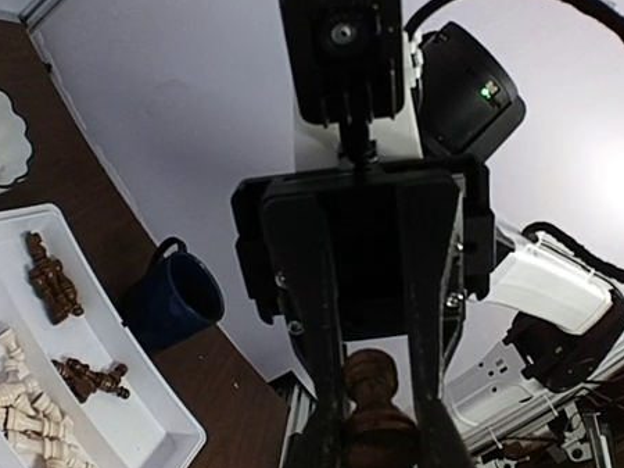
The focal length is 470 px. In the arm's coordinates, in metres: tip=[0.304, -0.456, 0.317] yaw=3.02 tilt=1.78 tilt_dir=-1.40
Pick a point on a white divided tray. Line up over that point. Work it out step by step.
White divided tray: pixel (143, 440)
Going straight down, the gripper lands at: (380, 419)
Error right in the picture ~ 0.044 m, ignoring height (the point only appears left of the landing spot because of the viewpoint)
Error up in the picture ~ 0.243 m, ignoring height (the point only appears below the landing spot because of the viewpoint)
Picture right, in the arm's axes = (cos(yaw), sin(yaw)) = (cos(3.02), sin(3.02)) = (-0.993, 0.121)
Picture up, in the arm's axes = (-sin(yaw), cos(yaw)) = (-0.121, -0.993)
Move = error right * picture right + error up * picture up = 0.044 * (-0.993, 0.121) + 0.243 * (-0.121, -0.993) = (-0.073, -0.236) m
New position = tip + move = (0.304, -0.456) + (-0.073, -0.236) = (0.231, -0.692) m
Distance to move = sqrt((-0.073)**2 + (-0.236)**2) = 0.247 m
Already lined up (within 0.02 m)? 0.247 >= 0.02, so no
